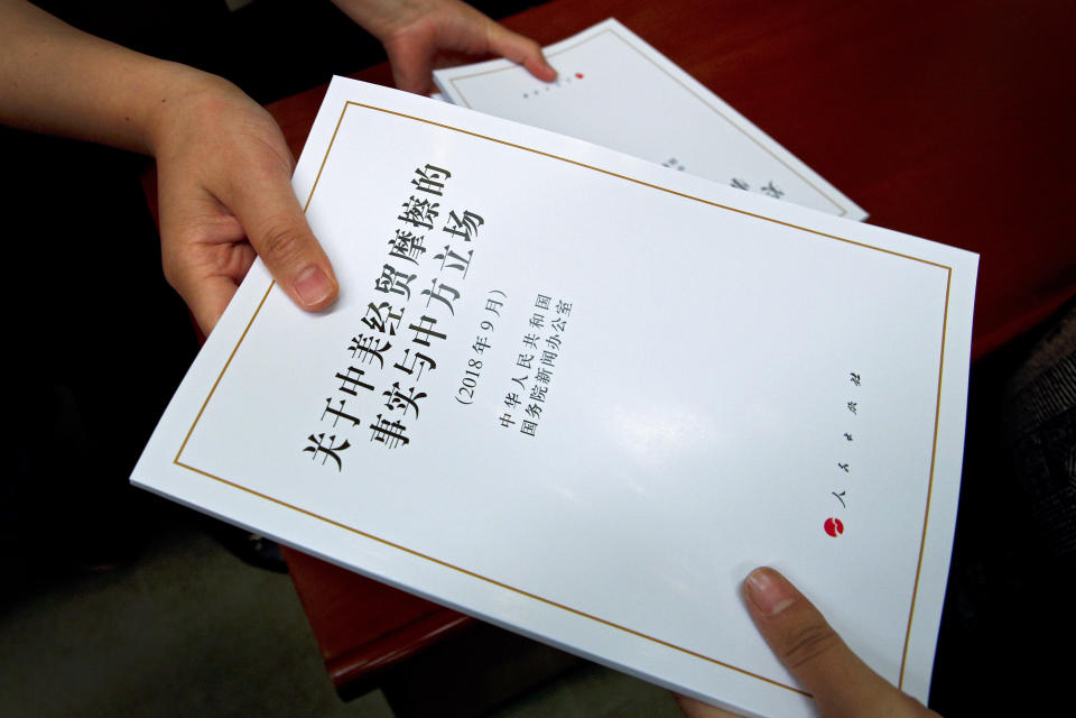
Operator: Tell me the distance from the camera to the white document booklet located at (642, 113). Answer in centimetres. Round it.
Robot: 29 centimeters
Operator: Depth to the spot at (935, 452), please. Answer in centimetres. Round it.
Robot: 21 centimeters
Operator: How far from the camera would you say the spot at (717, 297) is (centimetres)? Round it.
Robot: 22 centimeters
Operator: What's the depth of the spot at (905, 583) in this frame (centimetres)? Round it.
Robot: 20 centimeters
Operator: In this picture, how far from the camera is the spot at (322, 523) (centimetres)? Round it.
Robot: 20 centimeters
